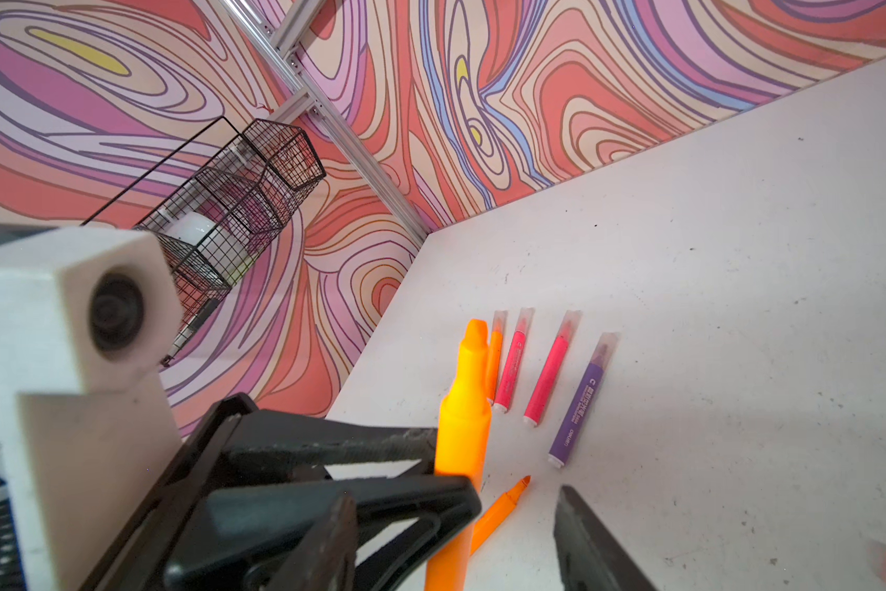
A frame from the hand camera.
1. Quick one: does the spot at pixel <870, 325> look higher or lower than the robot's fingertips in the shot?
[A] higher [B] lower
A
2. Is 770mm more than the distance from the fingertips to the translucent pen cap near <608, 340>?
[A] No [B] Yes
B
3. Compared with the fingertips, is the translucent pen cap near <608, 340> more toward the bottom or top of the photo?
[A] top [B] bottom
A
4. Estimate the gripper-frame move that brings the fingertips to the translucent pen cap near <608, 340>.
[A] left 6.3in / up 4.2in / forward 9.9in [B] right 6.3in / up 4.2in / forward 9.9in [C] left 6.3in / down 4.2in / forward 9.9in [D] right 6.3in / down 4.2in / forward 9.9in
D
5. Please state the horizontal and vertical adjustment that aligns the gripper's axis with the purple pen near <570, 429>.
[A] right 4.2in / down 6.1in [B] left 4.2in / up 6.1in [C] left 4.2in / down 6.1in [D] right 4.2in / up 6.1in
A
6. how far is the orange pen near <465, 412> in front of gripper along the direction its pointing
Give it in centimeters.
2.2cm.
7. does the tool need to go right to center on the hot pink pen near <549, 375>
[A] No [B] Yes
B
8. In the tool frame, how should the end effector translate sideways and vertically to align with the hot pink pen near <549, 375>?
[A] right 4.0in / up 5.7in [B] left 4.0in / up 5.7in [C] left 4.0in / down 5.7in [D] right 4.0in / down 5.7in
D
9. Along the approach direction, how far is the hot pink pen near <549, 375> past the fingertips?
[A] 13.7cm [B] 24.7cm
B
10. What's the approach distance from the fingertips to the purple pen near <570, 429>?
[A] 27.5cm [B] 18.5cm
B
